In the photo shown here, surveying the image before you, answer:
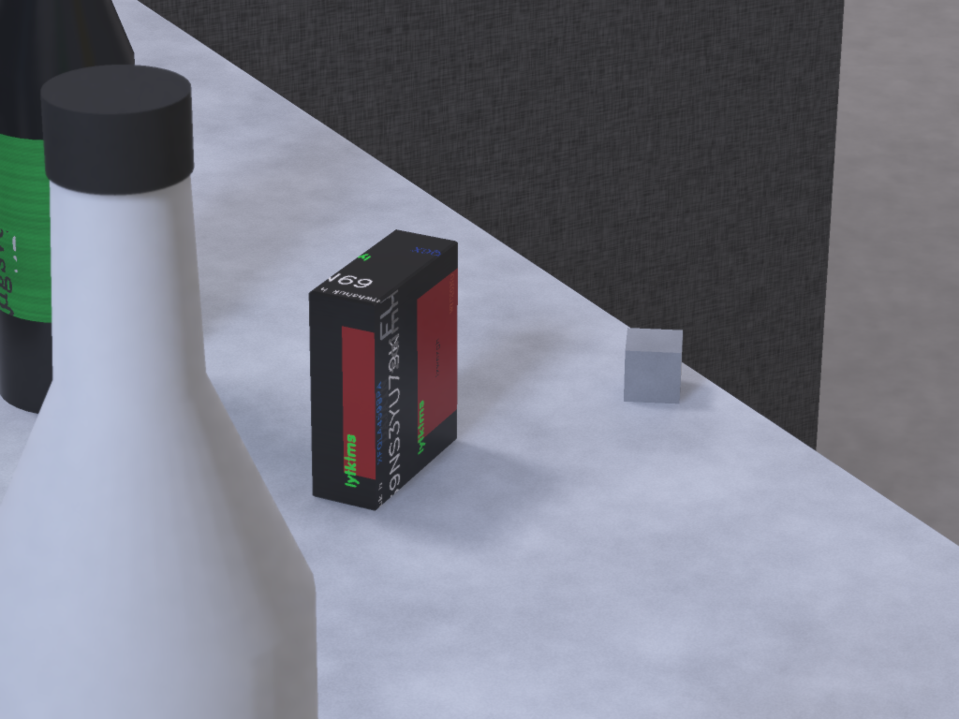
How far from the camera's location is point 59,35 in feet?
3.517

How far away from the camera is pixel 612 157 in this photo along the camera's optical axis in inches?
85.76

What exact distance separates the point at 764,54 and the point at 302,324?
1067 millimetres

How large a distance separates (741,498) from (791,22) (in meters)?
1.196

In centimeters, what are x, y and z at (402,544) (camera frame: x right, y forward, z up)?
(-2.8, 103.6, -6.6)

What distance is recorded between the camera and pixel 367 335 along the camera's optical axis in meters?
1.030

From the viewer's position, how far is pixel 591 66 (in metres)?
2.137

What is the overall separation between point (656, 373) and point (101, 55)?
9.84 inches

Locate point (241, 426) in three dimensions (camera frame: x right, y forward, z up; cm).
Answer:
(-9.3, 112.3, -2.6)

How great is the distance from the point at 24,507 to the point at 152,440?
1.28 inches

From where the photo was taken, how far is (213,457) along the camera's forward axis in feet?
1.961

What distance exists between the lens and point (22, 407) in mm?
1135

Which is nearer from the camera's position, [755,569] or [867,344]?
[755,569]

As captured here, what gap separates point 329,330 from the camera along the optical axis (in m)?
1.037

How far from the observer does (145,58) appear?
1526 millimetres

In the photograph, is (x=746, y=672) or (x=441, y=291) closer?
(x=746, y=672)

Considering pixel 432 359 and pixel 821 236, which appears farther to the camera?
pixel 821 236
